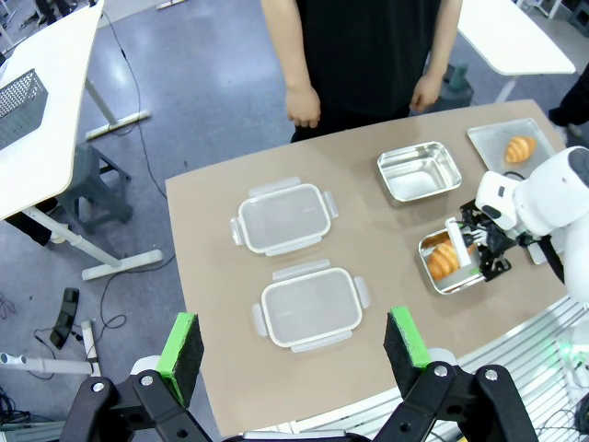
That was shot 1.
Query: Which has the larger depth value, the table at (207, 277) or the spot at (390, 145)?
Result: spot at (390, 145)
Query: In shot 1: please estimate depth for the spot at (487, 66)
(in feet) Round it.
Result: 7
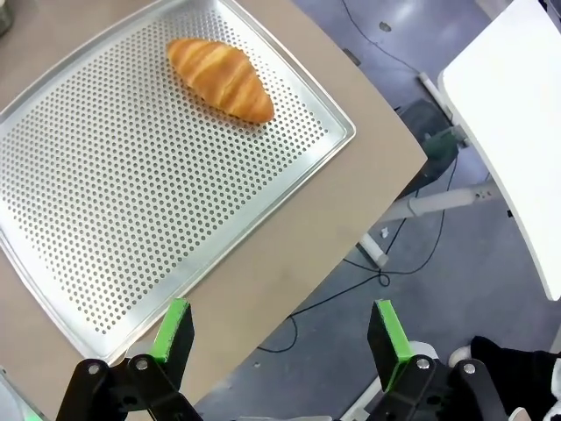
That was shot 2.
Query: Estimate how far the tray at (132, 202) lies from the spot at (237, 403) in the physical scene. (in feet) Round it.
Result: 4
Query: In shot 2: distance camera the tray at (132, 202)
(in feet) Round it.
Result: 1
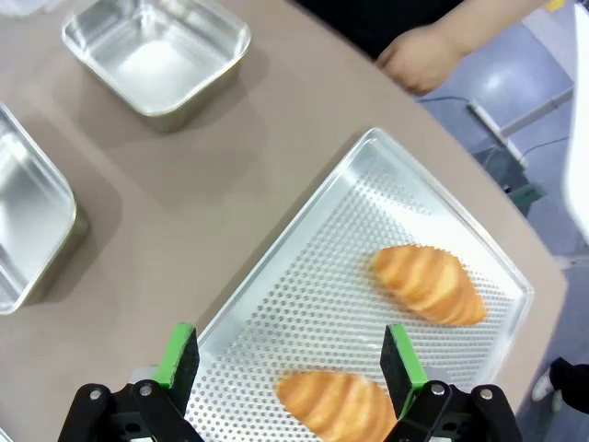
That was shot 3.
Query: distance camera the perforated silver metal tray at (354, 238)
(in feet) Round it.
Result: 1
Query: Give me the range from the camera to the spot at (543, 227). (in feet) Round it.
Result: 5
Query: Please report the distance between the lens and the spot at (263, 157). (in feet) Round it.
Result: 1
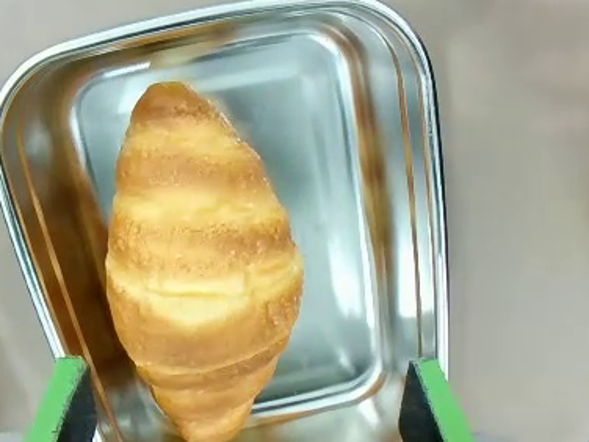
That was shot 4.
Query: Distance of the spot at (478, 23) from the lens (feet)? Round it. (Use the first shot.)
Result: 3
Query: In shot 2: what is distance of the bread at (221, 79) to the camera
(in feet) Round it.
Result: 1
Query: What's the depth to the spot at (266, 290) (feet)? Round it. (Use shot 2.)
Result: 1
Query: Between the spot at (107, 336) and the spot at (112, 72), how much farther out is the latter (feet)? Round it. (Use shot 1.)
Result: 2
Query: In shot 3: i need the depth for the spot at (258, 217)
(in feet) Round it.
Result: 1
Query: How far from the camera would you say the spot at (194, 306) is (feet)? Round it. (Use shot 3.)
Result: 1
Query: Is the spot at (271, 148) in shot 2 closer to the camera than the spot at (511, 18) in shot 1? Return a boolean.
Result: True
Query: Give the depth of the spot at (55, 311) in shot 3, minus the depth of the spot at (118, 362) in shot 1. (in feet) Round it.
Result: -4
